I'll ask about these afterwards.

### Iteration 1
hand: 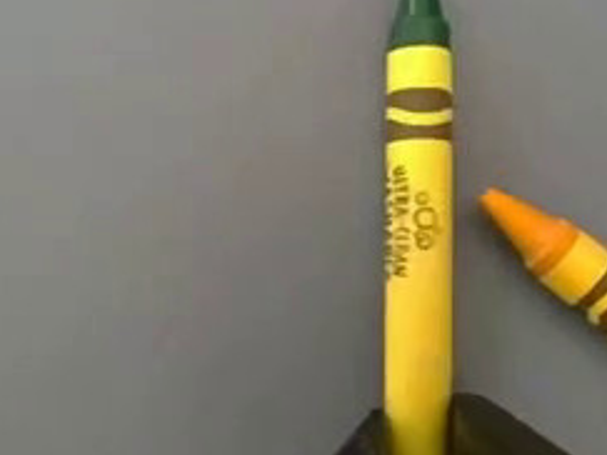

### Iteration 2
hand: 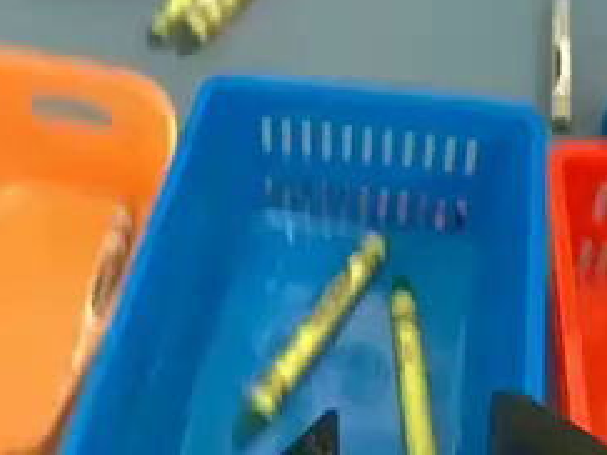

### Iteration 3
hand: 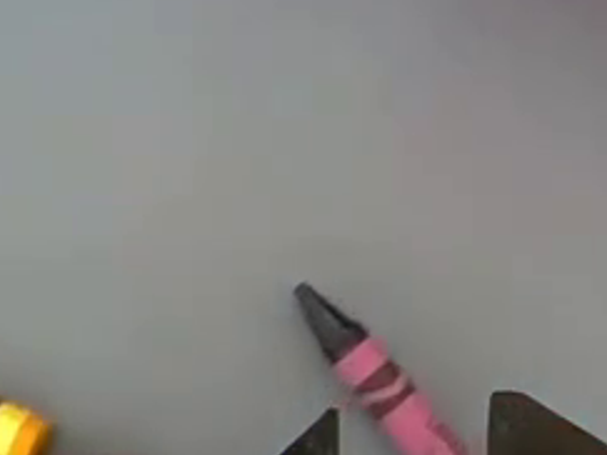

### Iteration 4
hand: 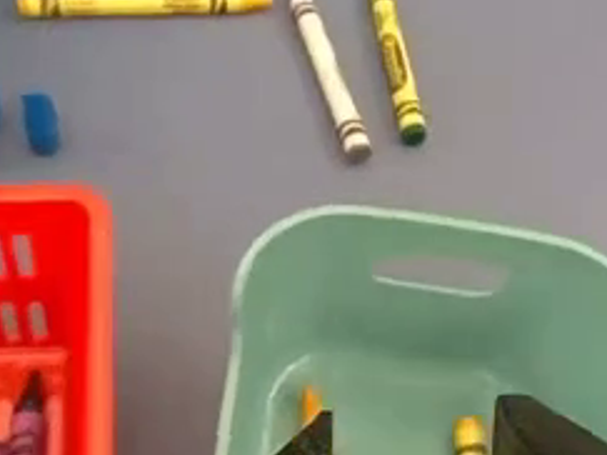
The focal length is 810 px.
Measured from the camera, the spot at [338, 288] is 20.9 cm away.
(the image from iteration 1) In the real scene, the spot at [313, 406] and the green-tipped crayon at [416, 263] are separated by 2.3 cm, point to point.
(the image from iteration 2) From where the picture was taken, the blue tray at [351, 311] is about 27.9 cm away.
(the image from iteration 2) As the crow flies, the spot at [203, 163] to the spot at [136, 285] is 6.0 cm.
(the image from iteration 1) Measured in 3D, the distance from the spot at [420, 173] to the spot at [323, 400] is 3.1 cm.
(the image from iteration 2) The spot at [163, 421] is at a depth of 23.7 cm.
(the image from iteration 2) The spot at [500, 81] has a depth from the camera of 35.7 cm.
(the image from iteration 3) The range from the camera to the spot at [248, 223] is 13.7 cm.
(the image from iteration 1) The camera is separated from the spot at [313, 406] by 10.3 cm.
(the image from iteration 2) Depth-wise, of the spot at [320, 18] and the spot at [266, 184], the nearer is the spot at [266, 184].
